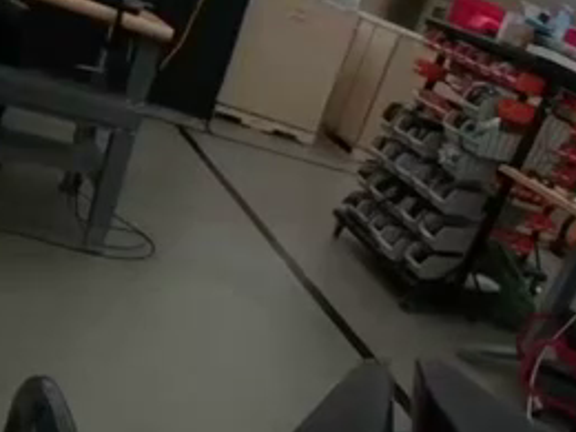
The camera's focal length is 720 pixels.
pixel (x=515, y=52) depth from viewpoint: 2.858 meters
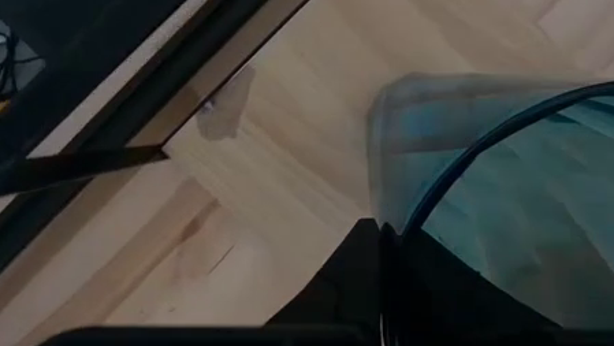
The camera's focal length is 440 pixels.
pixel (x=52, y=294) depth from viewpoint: 0.292 meters
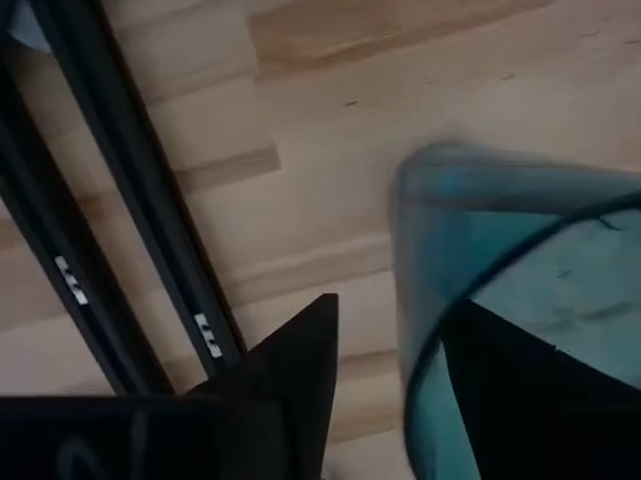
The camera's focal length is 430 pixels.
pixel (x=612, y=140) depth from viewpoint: 0.210 meters
